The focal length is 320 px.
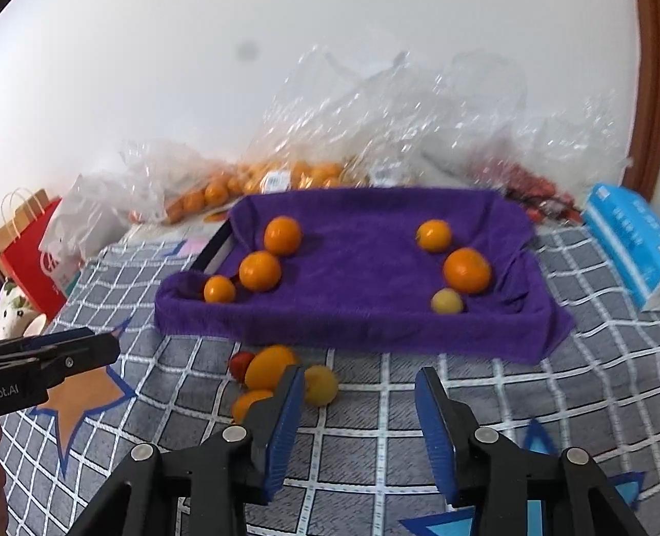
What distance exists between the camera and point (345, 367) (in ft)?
0.748

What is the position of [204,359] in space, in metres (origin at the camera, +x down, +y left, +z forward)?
(0.078, 0.112, 0.256)

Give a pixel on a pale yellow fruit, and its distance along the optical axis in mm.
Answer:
(447, 301), 235 mm

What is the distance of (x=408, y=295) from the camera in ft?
0.886

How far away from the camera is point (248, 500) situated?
6.2 cm

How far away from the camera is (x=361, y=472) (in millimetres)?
165

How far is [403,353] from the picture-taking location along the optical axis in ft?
0.744

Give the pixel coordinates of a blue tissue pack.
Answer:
(640, 248)

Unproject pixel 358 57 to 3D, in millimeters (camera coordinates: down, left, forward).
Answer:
(-326, -35, 409)

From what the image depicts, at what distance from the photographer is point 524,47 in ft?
1.095

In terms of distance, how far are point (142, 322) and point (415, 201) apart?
13.39 inches

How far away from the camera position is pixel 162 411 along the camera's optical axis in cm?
21.4

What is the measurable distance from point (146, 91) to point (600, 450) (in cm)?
79.4

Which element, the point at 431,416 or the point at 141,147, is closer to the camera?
the point at 431,416

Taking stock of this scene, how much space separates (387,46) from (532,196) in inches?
11.98

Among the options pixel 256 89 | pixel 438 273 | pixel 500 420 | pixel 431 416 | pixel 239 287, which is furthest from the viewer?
pixel 256 89

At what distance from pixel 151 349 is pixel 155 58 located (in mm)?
523

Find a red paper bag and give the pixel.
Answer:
[29, 252]

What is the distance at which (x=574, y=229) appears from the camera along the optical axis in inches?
11.54

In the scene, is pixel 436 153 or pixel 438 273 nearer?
pixel 438 273
